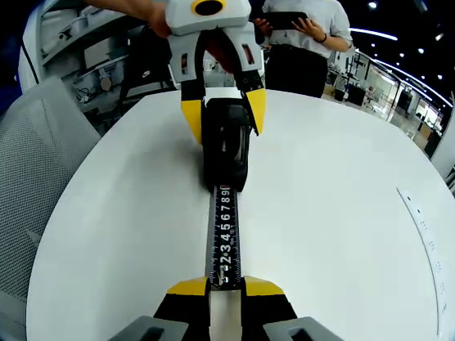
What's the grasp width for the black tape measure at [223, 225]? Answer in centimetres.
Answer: 2.4 cm, roughly.
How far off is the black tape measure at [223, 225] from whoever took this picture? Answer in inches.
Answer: I'd estimate 5.8 in.
